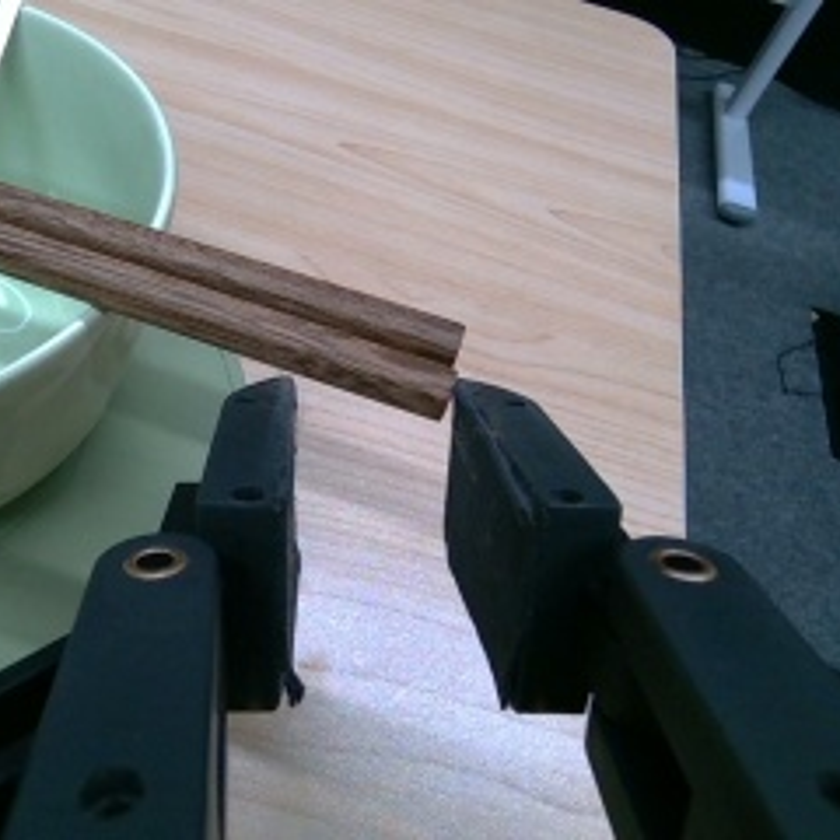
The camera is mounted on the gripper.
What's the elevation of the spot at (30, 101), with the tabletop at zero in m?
approx. 0.053m
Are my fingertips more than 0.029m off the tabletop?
yes
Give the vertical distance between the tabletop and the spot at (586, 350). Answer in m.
approx. 0.000m
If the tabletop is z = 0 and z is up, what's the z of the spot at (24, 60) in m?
approx. 0.061m
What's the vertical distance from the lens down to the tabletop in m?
approx. 0.152m
